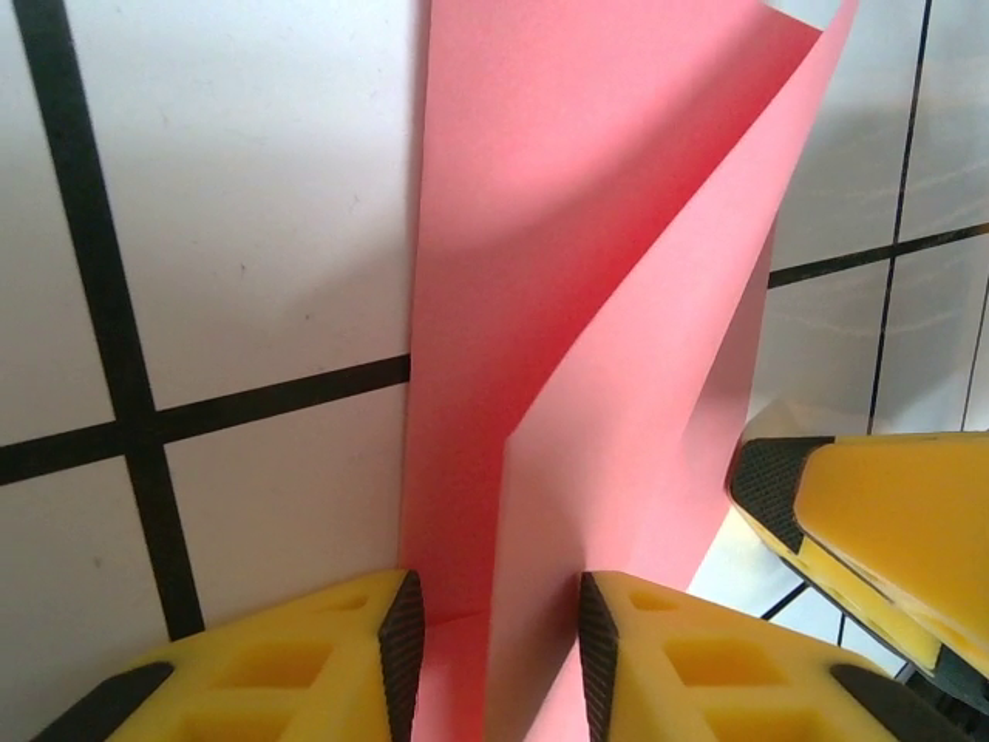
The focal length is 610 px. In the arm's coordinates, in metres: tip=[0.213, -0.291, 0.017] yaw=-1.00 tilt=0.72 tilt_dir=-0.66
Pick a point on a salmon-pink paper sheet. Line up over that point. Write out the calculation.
Salmon-pink paper sheet: at (612, 146)
Spot straight below the gripper: (500, 597)
Error right in the picture ≈ 0.029 m
Error up in the picture ≈ 0.068 m
Picture right, in the arm's axes = (cos(yaw), sin(yaw)) = (cos(-1.00), sin(-1.00)) = (0.540, -0.841)
Picture up, in the arm's axes = (-sin(yaw), cos(yaw)) = (0.841, 0.540)
Move = error right * picture right + error up * picture up = 0.029 * (0.540, -0.841) + 0.068 * (0.841, 0.540) = (0.073, 0.012) m
Target = tip + move = (0.213, -0.291) + (0.073, 0.012) = (0.286, -0.279) m
Length of the move = sqrt(0.073^2 + 0.012^2) = 0.074 m
Lined up before moving (within 0.02 m)? 0.074 >= 0.02, so no
